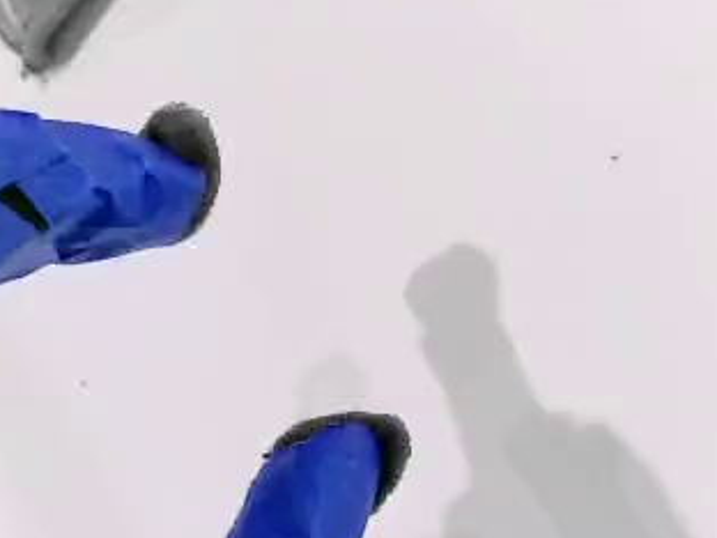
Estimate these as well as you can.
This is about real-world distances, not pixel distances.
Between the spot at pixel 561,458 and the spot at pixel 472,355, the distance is 2 cm.
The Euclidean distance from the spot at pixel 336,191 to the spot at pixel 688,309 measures 7 cm.
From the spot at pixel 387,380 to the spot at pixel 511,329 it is 3 cm.
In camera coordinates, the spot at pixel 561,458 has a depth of 17 cm.
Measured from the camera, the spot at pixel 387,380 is 18 cm away.
